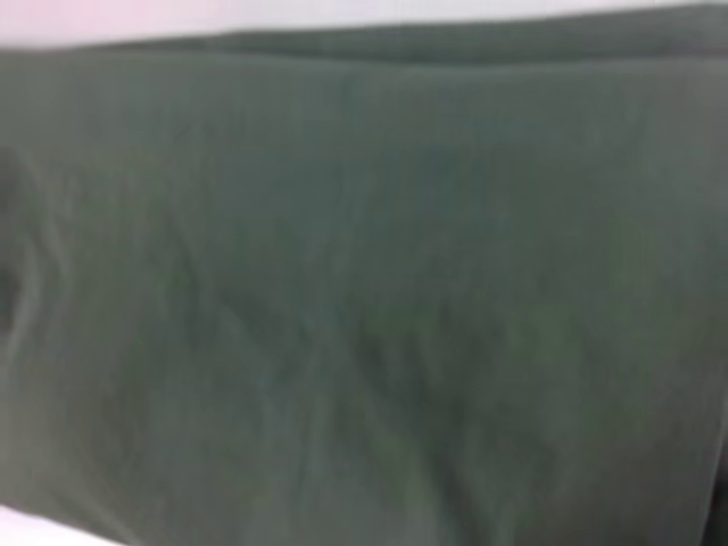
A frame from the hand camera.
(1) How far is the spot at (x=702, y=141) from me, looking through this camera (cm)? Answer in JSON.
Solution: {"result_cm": 19.9}
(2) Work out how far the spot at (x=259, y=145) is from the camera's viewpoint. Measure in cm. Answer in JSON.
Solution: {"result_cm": 26.6}
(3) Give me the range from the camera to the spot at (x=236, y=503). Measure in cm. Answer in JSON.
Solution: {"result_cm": 27.4}
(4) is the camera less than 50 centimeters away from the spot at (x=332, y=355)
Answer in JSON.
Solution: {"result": true}
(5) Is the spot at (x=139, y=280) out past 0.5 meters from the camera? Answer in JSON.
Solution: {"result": false}
